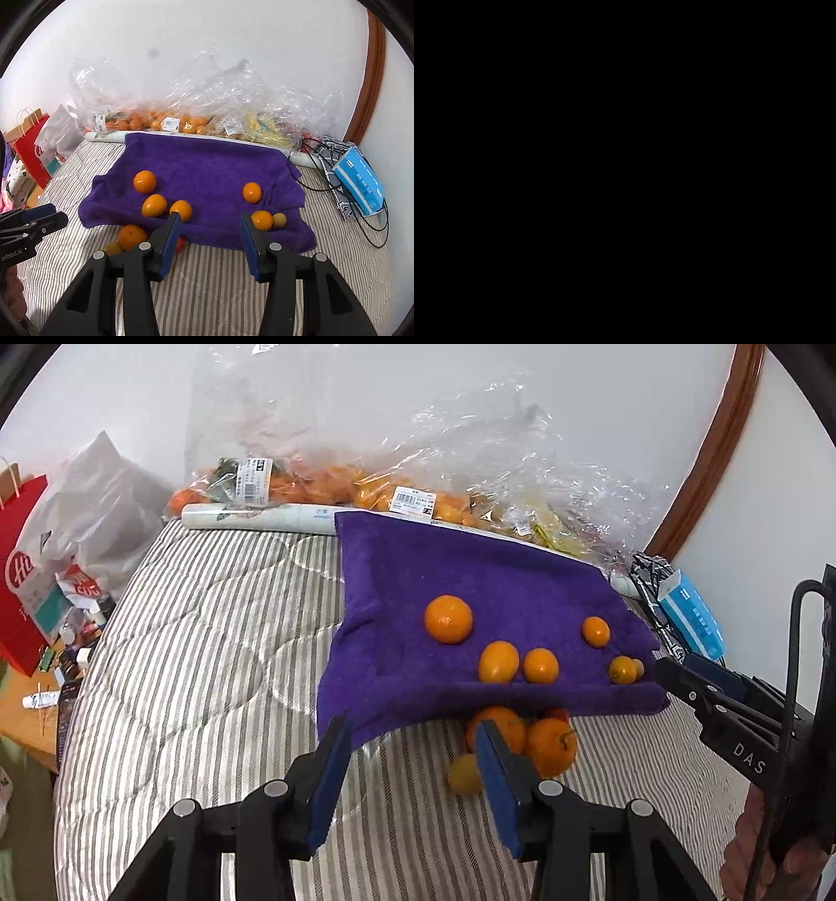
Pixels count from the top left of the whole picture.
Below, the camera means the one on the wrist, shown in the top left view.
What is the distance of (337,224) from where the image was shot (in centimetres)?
23.4

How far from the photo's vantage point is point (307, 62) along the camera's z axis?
316 millimetres

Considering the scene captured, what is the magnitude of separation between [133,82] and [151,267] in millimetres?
521

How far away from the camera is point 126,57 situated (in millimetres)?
340

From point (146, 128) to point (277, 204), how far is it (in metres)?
0.40

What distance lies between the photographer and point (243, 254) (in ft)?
0.68

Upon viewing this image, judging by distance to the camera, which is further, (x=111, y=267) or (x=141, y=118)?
(x=141, y=118)

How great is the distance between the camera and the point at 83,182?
0.28m

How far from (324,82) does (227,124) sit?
0.37 m

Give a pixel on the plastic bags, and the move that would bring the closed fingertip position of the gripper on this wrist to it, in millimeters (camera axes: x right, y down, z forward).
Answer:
(207, 103), offset (-10, -228, 264)

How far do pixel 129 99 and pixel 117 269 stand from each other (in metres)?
0.48

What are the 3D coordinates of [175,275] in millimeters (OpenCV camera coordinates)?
(-46, 132, 179)

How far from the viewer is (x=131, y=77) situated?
0.39m

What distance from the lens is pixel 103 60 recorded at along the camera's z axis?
0.22m

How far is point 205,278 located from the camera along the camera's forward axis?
17.9 cm

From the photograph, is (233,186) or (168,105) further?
(168,105)

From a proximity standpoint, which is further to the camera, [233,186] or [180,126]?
[180,126]

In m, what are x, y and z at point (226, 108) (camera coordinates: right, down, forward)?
(0.043, -0.173, 0.386)
